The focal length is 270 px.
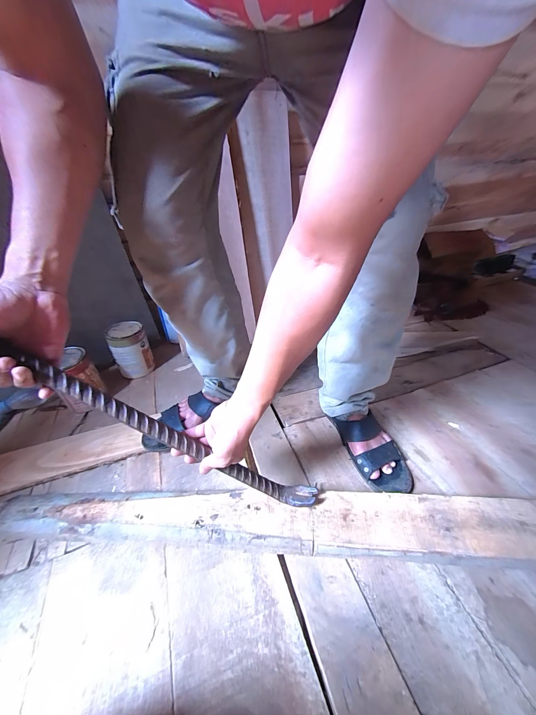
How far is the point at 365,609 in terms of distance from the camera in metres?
0.375

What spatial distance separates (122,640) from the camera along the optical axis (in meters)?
0.361

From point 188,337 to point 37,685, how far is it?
50.1cm

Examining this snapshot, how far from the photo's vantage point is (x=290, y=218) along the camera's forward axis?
2.885ft

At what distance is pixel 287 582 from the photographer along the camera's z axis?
40.4cm

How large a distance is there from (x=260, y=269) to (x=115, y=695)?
916 mm

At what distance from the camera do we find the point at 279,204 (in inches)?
33.68

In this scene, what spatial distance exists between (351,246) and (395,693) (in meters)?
0.506

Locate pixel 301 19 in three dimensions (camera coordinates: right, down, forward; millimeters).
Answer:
(23, -236, 185)

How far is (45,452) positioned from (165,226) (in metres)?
0.561

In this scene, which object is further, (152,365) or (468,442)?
(152,365)

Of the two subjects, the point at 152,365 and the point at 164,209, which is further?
the point at 152,365

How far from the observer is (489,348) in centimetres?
91.6

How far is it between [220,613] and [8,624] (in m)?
0.305

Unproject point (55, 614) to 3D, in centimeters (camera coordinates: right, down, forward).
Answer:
(-31.1, 37.6, 38.9)

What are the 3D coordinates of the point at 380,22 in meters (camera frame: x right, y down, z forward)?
(0.057, -0.171, 0.136)

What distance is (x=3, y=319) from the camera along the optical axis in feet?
0.935

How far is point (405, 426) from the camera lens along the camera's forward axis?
2.106 feet

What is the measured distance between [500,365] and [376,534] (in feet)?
2.445

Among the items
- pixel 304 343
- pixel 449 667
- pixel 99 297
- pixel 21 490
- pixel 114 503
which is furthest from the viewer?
pixel 99 297

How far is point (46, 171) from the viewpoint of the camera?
11.21 inches

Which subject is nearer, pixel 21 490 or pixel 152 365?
pixel 21 490

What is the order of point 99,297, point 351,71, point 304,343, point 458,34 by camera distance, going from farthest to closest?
point 99,297
point 304,343
point 351,71
point 458,34
